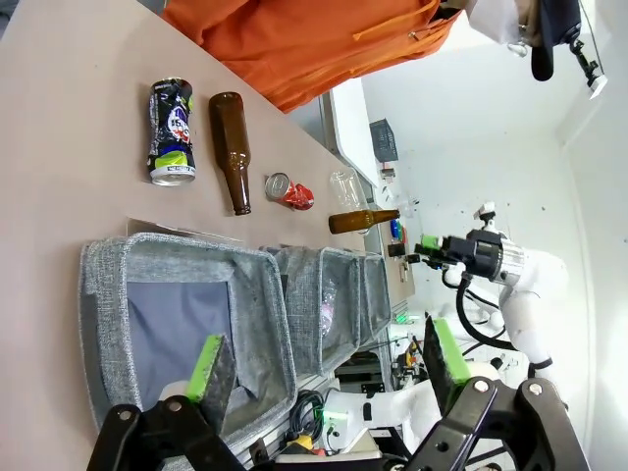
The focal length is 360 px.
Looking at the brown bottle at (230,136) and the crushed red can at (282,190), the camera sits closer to the brown bottle.
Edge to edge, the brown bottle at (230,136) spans 2.0 inches.
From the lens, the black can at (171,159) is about 15.2 inches away.
